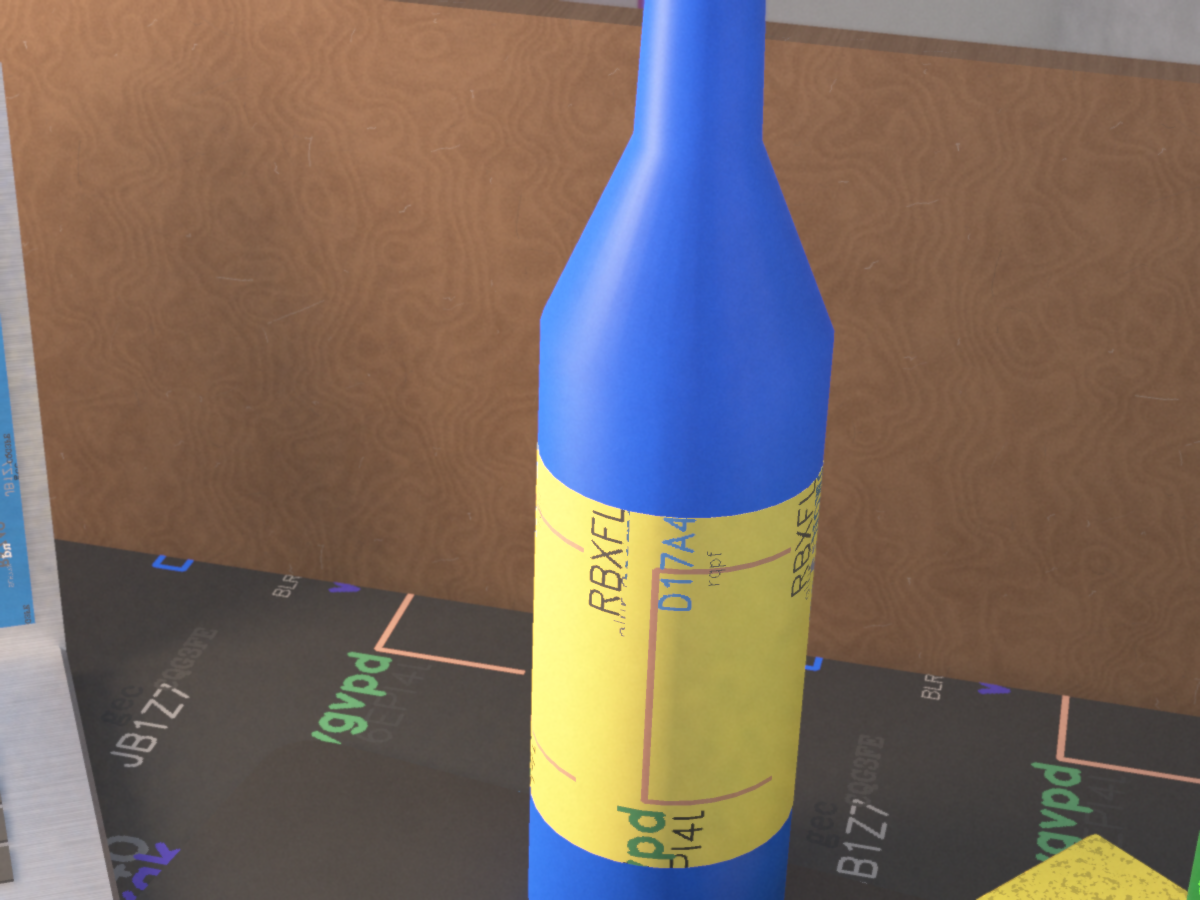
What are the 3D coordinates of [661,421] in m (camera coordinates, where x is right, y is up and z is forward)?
(0.015, 0.007, 0.548)

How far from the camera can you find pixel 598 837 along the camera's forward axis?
612 millimetres

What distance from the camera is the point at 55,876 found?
0.643 metres

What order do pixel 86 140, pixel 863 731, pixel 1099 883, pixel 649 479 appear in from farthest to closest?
pixel 86 140 → pixel 863 731 → pixel 1099 883 → pixel 649 479

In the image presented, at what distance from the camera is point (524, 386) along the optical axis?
79.9 cm

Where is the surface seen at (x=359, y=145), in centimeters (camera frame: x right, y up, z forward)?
(-8.3, 10.5, 77.2)

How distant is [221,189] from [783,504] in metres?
0.307

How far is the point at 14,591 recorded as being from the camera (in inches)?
29.18

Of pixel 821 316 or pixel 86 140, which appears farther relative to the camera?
pixel 86 140

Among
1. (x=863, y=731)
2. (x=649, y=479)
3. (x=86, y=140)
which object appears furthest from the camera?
(x=86, y=140)

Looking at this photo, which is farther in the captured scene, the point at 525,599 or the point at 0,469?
the point at 525,599

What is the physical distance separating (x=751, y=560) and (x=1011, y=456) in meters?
0.223

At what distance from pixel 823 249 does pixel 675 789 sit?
0.739 feet

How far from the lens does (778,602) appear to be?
583mm

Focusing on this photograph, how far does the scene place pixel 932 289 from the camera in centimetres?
74.6

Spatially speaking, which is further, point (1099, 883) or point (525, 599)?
point (525, 599)

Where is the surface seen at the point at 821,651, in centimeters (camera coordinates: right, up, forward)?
(8.1, -7.4, 81.9)

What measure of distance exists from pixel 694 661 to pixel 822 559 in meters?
0.230

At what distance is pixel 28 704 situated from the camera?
71.9 cm

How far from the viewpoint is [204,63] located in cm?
77.2

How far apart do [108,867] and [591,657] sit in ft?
0.548

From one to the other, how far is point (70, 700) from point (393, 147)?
0.709 feet

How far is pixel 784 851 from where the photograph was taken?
2.092 feet
